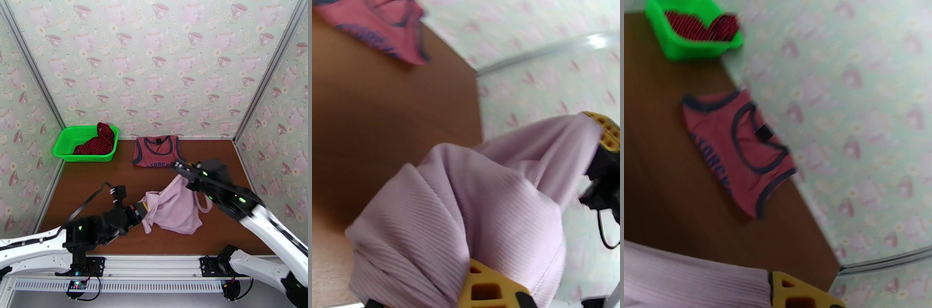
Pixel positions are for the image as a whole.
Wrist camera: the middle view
more remote of the spot at (397, 80) and the spot at (313, 78) ... The spot at (397, 80).
viewer distance to the spot at (502, 44) ... 0.734 meters.
the spot at (353, 216) camera depth ... 0.274 meters.
depth to the spot at (392, 110) ... 0.390 meters.
closer: the spot at (361, 20) or the spot at (616, 117) ... The spot at (361, 20).
point-to-point distance the spot at (397, 80)–the spot at (313, 78) ... 0.194 meters.
the spot at (361, 20) to the spot at (616, 117) straight line ... 0.798 meters.
